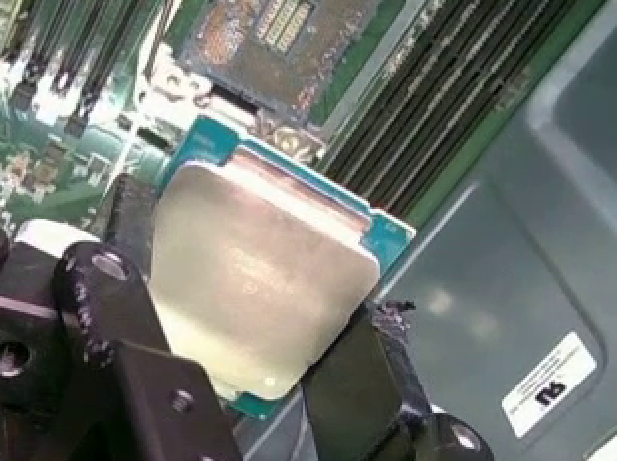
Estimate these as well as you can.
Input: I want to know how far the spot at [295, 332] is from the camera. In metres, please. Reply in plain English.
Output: Looking through the camera, the spot at [295, 332] is about 0.149 metres away.
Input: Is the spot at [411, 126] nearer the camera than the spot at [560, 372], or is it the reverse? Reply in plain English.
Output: Comparing the spot at [411, 126] with the spot at [560, 372], the nearer to the camera is the spot at [560, 372].
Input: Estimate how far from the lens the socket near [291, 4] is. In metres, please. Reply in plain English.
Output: The socket near [291, 4] is at a depth of 0.274 metres.
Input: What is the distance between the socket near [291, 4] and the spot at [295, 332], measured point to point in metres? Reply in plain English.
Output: The distance from the socket near [291, 4] to the spot at [295, 332] is 0.156 metres.
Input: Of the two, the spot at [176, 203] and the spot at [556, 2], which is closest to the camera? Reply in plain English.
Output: Measured from the camera, the closer of the spot at [176, 203] and the spot at [556, 2] is the spot at [176, 203].
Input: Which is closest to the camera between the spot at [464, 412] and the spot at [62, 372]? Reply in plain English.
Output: Between the spot at [464, 412] and the spot at [62, 372], the one closer to the camera is the spot at [62, 372].
